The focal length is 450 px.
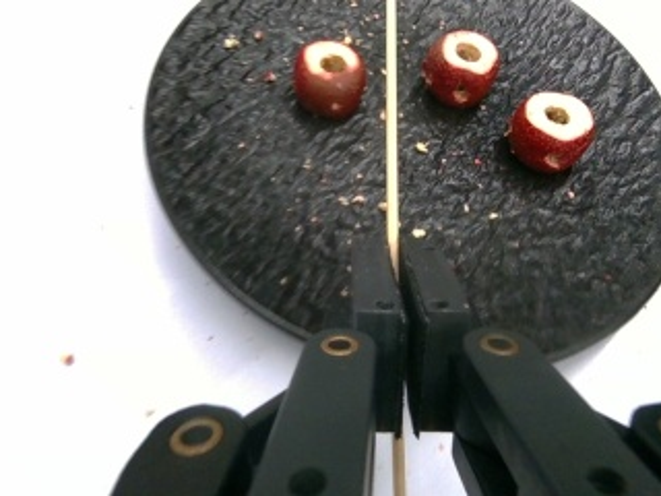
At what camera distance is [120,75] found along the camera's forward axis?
7.79 inches

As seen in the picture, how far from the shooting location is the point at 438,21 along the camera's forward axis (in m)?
0.21

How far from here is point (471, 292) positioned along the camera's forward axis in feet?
0.49

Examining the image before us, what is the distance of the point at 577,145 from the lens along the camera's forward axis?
0.16 m

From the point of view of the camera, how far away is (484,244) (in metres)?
0.16

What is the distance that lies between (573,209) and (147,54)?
0.635 ft

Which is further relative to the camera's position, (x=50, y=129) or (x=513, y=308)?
(x=50, y=129)

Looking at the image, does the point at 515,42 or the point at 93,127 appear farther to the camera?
the point at 515,42

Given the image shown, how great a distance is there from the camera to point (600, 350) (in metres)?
0.16

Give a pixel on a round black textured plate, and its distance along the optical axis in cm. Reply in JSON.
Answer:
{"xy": [219, 207], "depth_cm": 15.0}

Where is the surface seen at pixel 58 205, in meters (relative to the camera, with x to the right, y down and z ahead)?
(-0.100, -0.016, 0.168)

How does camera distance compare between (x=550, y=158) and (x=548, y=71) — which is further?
(x=548, y=71)

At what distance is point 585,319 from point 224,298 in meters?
0.12

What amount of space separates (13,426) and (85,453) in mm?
23

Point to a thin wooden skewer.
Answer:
(389,125)

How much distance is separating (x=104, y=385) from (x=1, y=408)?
2.9 cm

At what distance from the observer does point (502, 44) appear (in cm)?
20.8

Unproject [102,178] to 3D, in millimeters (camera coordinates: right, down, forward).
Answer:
(-87, -26, 175)

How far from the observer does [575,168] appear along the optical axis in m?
0.18
